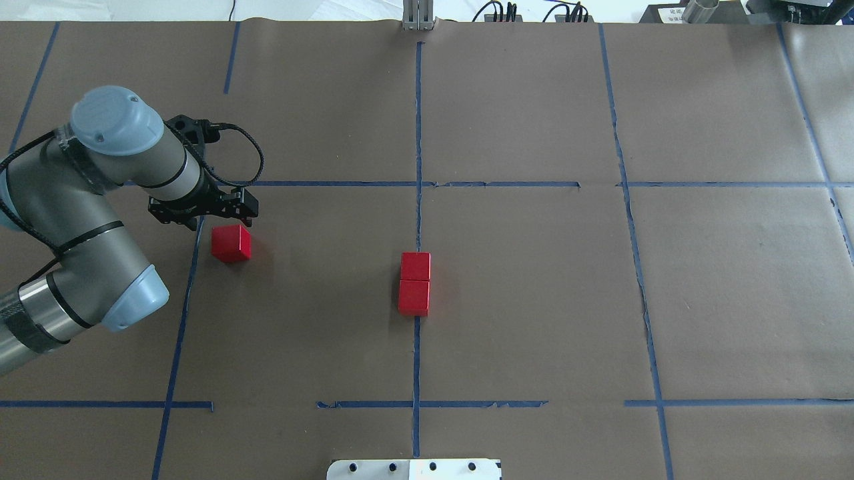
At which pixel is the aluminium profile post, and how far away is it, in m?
(417, 15), 0.992 m
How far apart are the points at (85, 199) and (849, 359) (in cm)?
115.0
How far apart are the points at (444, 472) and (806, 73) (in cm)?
109.8
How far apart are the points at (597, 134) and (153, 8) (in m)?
1.14
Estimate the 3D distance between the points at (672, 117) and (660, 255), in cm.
31.0
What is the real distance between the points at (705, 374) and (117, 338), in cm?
99.1
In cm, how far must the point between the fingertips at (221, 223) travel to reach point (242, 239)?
4.4
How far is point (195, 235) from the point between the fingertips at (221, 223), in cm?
10.0
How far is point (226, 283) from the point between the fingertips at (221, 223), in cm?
11.1
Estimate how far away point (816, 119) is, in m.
0.95
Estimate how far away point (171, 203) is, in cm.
63.2
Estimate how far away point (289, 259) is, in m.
0.84
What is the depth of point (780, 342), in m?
0.80
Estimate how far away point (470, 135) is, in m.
0.94
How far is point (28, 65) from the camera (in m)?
0.98
